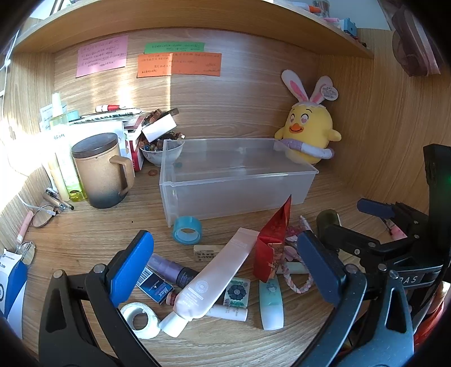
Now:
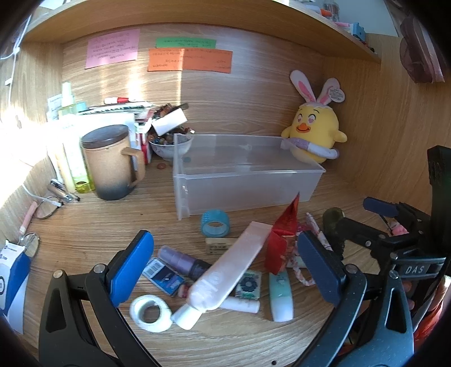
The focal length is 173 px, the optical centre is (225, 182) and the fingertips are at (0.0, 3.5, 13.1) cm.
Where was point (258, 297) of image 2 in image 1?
[246, 306]
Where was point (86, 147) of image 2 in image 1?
[76, 156]
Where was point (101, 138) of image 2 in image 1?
[91, 147]
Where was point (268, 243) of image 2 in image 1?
[255, 250]
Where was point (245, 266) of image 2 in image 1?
[233, 273]
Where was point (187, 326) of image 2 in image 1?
[174, 333]
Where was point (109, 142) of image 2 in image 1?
[98, 151]
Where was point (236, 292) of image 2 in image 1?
[224, 301]
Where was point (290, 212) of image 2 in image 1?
[280, 217]
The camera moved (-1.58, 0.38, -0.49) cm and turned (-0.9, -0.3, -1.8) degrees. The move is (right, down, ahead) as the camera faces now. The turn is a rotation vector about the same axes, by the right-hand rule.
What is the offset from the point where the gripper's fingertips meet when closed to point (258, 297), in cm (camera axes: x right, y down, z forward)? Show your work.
Match in image 1: (246, 306)
Lens distortion: too large to triangulate
Estimated depth: about 15.1 cm
Right of the camera: about 3.5 cm
Down from the camera: about 12.2 cm
From the fingertips = (right, down, depth) - fingertips = (3.5, 12.2, 15.1) - (0.0, 3.5, 13.1) = (3.5, 8.7, 2.0) cm
Would the fingertips close on that exact spot? no
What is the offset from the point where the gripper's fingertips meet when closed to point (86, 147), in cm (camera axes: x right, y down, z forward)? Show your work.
Match in image 1: (76, 156)
Lens distortion: too large to triangulate
Estimated depth: about 19.6 cm
Right of the camera: about -21.0 cm
Down from the camera: about -5.3 cm
From the fingertips = (right, down, depth) - fingertips = (-21.0, -5.3, 19.6) - (0.0, 3.5, 13.1) = (-21.0, -8.8, 6.5) cm
Would the fingertips close on that exact spot? no
